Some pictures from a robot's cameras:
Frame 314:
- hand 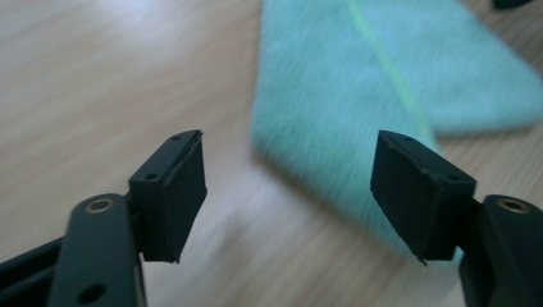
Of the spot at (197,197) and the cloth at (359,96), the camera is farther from the cloth at (359,96).
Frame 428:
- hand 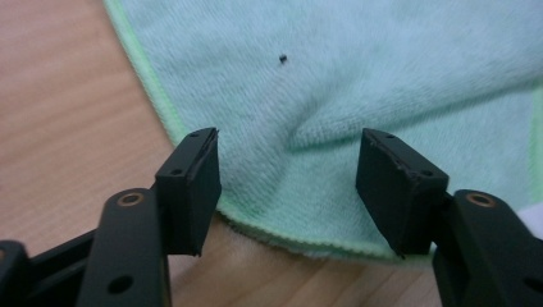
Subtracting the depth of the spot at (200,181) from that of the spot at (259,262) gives 2.8 cm.
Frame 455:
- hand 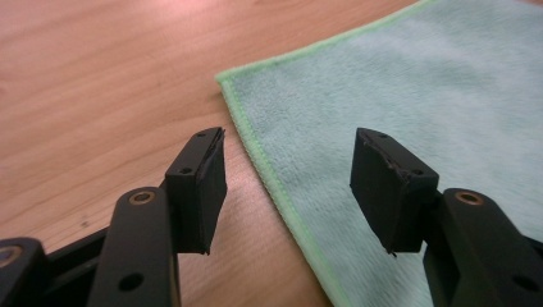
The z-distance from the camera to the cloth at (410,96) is 16.5 cm.
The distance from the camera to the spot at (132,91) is 15.7 cm.
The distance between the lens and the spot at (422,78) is 17.1 cm.
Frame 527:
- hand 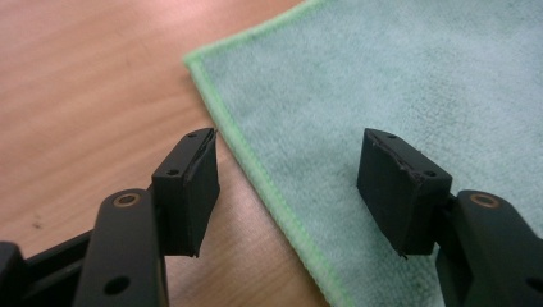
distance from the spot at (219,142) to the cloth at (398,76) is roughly 8.1 cm
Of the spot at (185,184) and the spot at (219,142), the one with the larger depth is the spot at (219,142).
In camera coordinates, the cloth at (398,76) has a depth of 11.9 cm.
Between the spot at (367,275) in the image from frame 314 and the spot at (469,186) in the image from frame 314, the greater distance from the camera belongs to the spot at (367,275) in the image from frame 314.
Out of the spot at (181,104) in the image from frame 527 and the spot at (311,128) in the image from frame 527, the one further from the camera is the spot at (181,104) in the image from frame 527.
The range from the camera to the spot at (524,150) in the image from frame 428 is 11.1 cm.
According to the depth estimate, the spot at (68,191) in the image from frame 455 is 13.3 cm from the camera.
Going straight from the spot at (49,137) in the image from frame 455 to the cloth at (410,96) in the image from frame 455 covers 20.1 cm.
